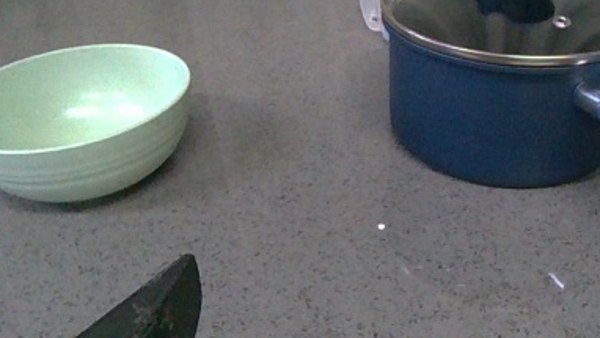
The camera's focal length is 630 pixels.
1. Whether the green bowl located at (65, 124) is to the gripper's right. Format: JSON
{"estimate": false}
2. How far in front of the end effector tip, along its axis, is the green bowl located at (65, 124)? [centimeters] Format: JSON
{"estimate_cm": 28.5}
